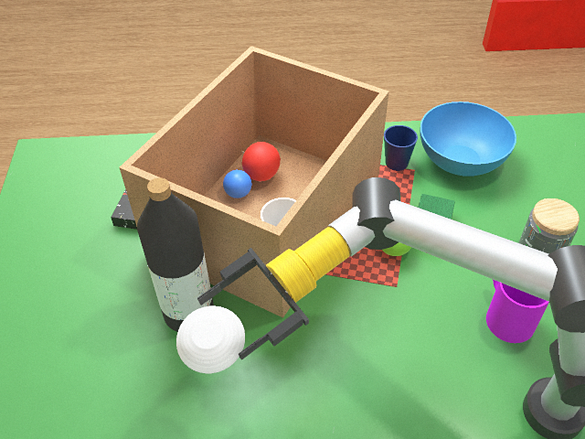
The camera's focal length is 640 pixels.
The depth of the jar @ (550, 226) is 1.1 m.
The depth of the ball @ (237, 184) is 1.3 m.
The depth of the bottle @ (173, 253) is 0.9 m.
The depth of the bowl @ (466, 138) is 1.4 m.
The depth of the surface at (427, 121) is 1.4 m.
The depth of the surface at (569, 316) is 0.7 m.
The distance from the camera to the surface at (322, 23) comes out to 2.9 m.
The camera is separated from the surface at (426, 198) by 1.2 m.
